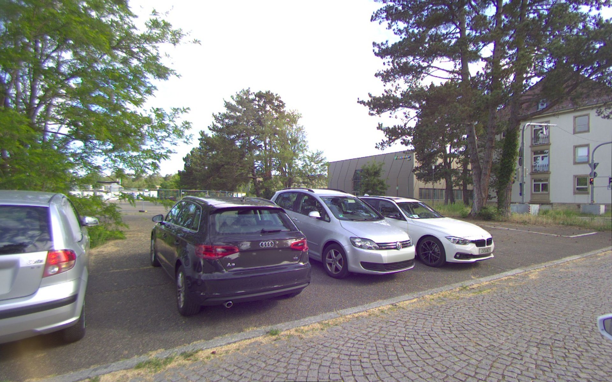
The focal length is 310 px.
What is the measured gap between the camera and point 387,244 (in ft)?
18.7

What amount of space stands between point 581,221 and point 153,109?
19.0 metres

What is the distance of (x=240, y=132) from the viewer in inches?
2255

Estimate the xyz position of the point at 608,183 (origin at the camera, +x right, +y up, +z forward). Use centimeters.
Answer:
(3355, 102, 3513)

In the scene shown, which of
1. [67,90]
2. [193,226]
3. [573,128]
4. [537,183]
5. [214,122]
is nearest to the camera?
[193,226]

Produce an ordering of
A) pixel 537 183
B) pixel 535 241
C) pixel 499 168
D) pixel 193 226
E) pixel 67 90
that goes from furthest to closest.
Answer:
pixel 537 183
pixel 499 168
pixel 535 241
pixel 67 90
pixel 193 226

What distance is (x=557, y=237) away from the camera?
11295mm

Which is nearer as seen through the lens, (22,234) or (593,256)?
(22,234)

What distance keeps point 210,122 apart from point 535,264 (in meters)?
48.6

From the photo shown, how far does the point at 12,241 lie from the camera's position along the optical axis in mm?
2949

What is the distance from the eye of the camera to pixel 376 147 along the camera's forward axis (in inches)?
845

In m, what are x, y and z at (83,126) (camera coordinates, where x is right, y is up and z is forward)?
(-5.58, 1.59, 7.78)

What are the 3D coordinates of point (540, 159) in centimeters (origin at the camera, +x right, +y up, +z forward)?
(3283, 456, 4431)

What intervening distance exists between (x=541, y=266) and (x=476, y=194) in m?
13.3

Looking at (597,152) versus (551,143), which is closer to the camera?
(597,152)

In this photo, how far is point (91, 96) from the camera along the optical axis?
7.17 m

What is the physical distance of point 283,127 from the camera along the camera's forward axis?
43620 millimetres

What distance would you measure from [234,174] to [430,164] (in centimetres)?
2893

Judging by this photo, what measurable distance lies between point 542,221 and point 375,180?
31.6 m

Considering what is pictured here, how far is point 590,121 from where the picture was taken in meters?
36.4

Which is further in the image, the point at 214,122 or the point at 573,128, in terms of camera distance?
the point at 214,122

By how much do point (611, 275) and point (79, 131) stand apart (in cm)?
1244

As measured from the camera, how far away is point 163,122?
33.5 feet
